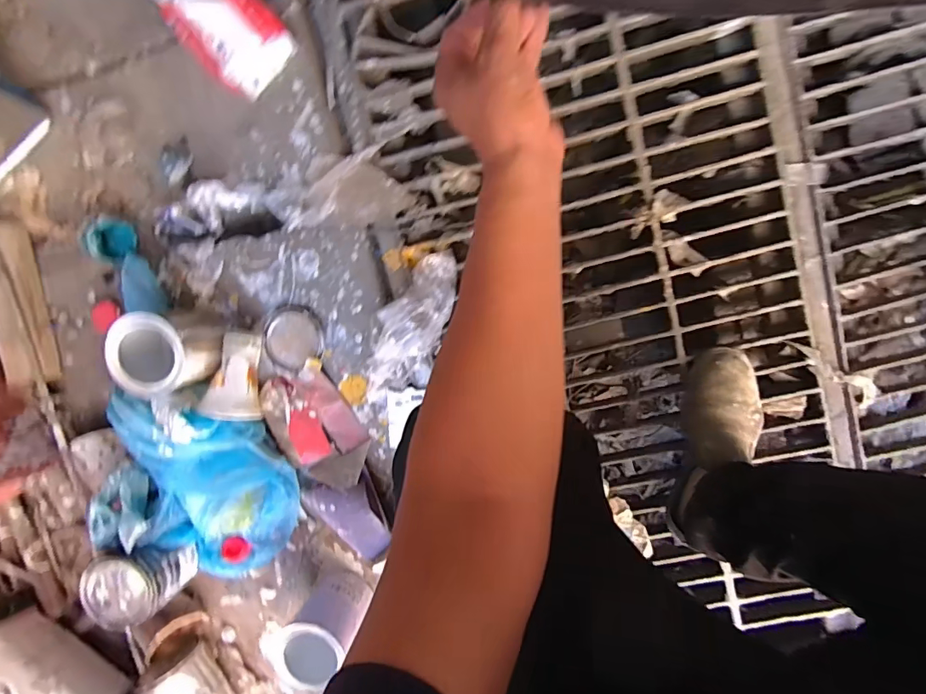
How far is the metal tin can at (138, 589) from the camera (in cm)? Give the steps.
Edges: (78, 584), (198, 572)
True span ≈ 17.9 cm
Apparent span = √((198 − 78)² + (584 − 572)²) = 121 px
Focal length ≈ 480 px
Depth = focal length × true span ÷ apparent span = 480 × 17.9 ÷ 121 = 71.0 cm
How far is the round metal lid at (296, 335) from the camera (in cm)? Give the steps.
Edges: (293, 305), (293, 374)
True span ≈ 10.6 cm
Apparent span = 374 − 305 = 69 px
Depth = focal length × true span ÷ apparent span = 480 × 10.6 ÷ 69 = 73.7 cm
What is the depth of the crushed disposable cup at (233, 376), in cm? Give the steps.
Edges: (229, 331), (229, 421)
True span ≈ 13.4 cm
Apparent span = 421 − 331 = 90 px
Depth = focal length × true span ÷ apparent span = 480 × 13.4 ÷ 90 = 71.5 cm
